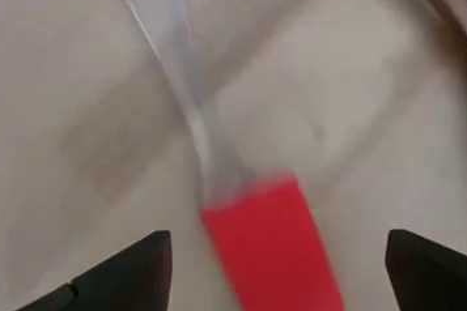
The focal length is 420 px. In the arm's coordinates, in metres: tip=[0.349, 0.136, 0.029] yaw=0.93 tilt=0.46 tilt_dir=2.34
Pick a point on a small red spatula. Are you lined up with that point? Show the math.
Small red spatula: pixel (275, 269)
Going straight down, the gripper lands at: (262, 241)
Offset right in the image ≈ 0.004 m
Offset up in the image ≈ -0.009 m
Image right, in the arm's axes = (cos(yaw), sin(yaw)) = (cos(0.93), sin(0.93)) = (0.598, 0.802)
Image up, in the arm's axes = (-sin(yaw), cos(yaw)) = (-0.802, 0.598)
Move = offset right × image right + offset up × image up = 0.004 × (0.598, 0.802) + (-0.009) × (-0.802, 0.598) = (0.010, -0.002) m
New position = tip + move = (0.349, 0.136) + (0.010, -0.002) = (0.359, 0.134) m
Length of the move = √(0.010² + (-0.002)²) = 0.010 m
Lined up (within 0.02 m)? 0.010 < 0.02, so yes
